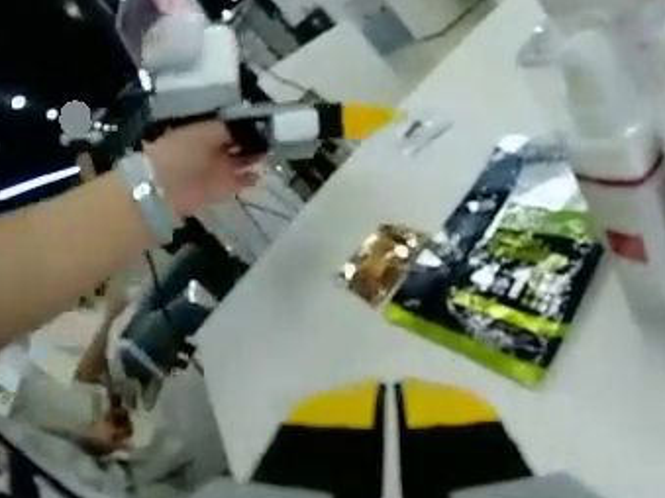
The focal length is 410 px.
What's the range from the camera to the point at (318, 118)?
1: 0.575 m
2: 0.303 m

2

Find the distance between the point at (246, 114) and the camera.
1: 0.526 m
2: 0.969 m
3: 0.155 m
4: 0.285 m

4

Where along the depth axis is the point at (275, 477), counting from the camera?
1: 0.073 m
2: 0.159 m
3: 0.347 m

1

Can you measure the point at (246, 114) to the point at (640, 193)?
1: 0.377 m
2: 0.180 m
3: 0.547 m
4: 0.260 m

4

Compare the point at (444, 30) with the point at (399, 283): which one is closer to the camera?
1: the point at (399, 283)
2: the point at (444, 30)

1

